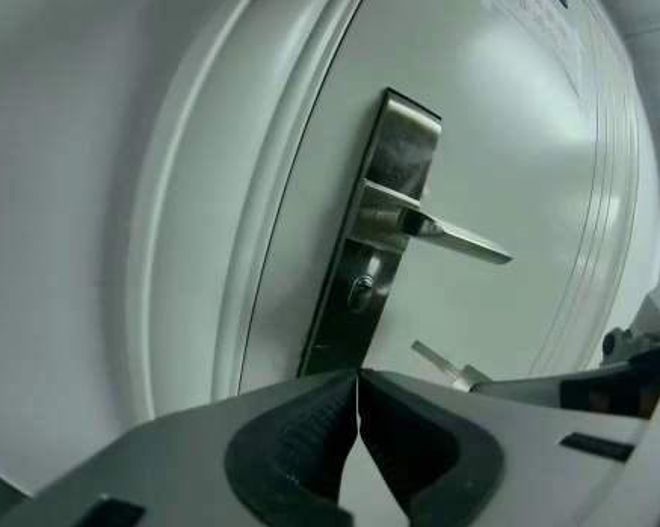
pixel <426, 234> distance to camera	16cm
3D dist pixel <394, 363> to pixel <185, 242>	26cm
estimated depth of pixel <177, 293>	18cm
